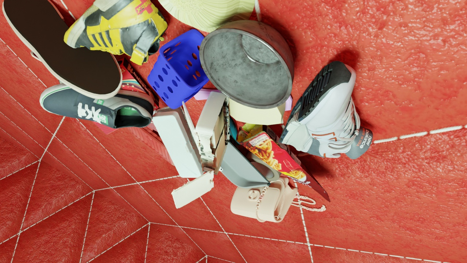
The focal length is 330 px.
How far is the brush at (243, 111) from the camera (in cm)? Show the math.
Edges: (195, 99), (291, 107)
Actual size across the line of sight ≈ 18.1 cm
Size in the image = √((291 − 195)² + (107 − 99)²) = 96 px
Depth = focal length × actual size ÷ size in the image = 330 × 18.1 ÷ 96 = 62.2 cm
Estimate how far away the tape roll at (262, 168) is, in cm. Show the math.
Edges: (246, 156), (278, 179)
Actual size across the line of sight ≈ 9.5 cm
Size in the image = √((278 − 246)² + (179 − 156)²) = 39 px
Depth = focal length × actual size ÷ size in the image = 330 × 9.5 ÷ 39 = 80.4 cm
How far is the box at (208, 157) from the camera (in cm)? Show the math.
Edges: (221, 92), (179, 208)
Actual size across the line of sight ≈ 21.4 cm
Size in the image = √((221 − 179)² + (208 − 92)²) = 123 px
Depth = focal length × actual size ÷ size in the image = 330 × 21.4 ÷ 123 = 57.4 cm
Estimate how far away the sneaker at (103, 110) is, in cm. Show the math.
Edges: (39, 101), (153, 111)
Actual size across the line of sight ≈ 24.6 cm
Size in the image = √((153 − 39)² + (111 − 101)²) = 114 px
Depth = focal length × actual size ÷ size in the image = 330 × 24.6 ÷ 114 = 71.2 cm
